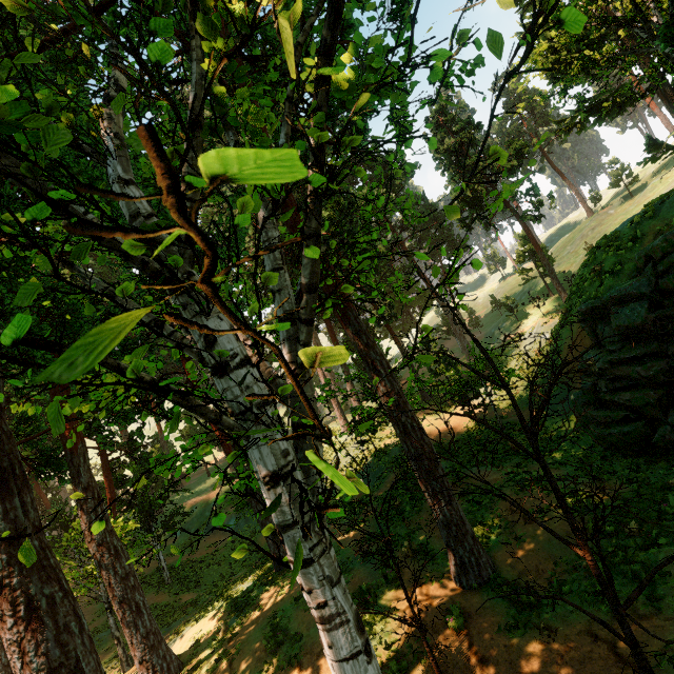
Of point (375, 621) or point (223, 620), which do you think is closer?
point (375, 621)

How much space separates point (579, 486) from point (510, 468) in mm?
3743

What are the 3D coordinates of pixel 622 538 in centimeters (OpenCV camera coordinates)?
(780, 550, 920)

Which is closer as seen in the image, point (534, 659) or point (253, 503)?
point (534, 659)

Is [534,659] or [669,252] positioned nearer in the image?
[534,659]

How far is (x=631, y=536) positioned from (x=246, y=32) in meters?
13.7

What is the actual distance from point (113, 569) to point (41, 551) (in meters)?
7.46

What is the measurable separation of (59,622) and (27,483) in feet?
8.84

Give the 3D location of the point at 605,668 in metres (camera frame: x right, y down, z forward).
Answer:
(5.32, 6.57, 6.69)

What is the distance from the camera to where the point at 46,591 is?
6414 millimetres

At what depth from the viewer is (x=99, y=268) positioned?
44.2 metres

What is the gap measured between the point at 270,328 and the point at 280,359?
0.16m

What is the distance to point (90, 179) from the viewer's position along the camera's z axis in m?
12.9

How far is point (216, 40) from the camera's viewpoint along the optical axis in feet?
9.24

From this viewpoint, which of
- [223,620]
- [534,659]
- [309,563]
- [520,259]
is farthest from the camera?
[520,259]

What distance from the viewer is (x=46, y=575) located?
6527mm

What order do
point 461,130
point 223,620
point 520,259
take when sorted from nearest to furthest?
point 223,620
point 461,130
point 520,259

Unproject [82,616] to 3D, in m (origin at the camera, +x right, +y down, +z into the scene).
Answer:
(-5.07, 5.57, 6.71)

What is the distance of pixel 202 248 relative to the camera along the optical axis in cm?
76

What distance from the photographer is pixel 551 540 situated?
1019cm

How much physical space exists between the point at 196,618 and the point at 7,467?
1433cm

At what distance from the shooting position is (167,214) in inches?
664

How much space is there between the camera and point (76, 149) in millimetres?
4188
